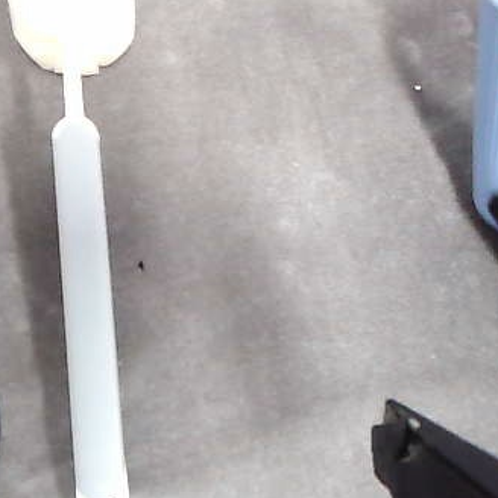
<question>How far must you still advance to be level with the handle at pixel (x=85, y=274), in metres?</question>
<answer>approx. 0.138 m</answer>
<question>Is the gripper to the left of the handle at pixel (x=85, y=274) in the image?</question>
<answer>no</answer>
